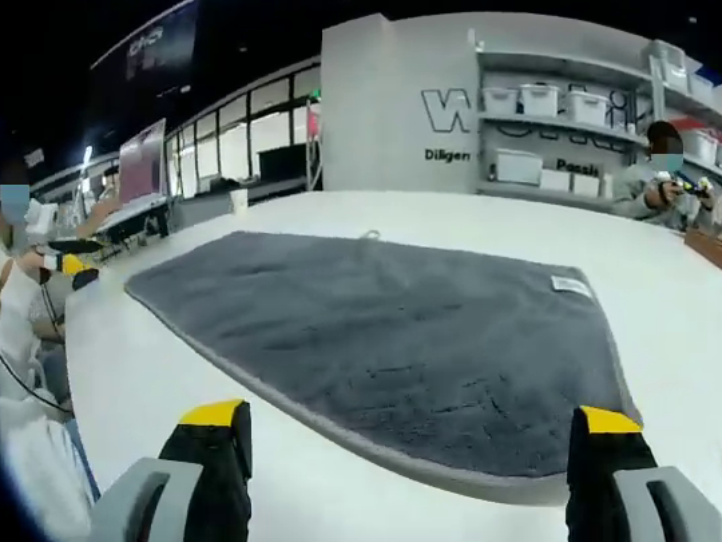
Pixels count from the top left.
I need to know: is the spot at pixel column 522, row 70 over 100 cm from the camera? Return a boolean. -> true
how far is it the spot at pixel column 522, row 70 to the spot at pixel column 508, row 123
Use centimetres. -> 56.6
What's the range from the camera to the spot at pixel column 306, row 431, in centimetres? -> 15.1
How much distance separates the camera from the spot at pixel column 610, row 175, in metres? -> 1.501
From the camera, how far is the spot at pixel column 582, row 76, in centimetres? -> 142.5
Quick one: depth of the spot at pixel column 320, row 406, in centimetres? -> 16.5
